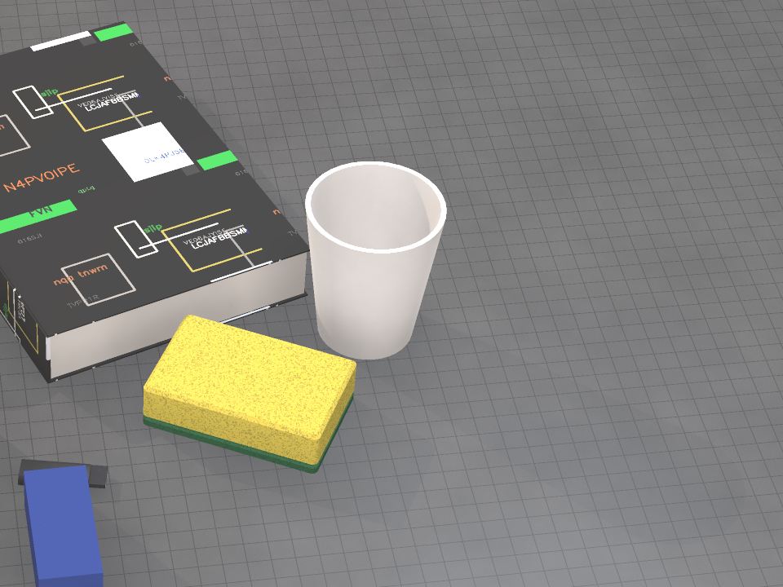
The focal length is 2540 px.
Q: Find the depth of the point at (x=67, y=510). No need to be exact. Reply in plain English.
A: About 4 feet from the camera.
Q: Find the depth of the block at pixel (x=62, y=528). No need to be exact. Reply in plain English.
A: About 4 feet from the camera.
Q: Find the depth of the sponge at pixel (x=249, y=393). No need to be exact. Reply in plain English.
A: About 4 feet from the camera.
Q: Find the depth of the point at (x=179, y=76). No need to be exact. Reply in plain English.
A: About 5 feet from the camera.
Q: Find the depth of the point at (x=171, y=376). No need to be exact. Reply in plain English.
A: About 5 feet from the camera.
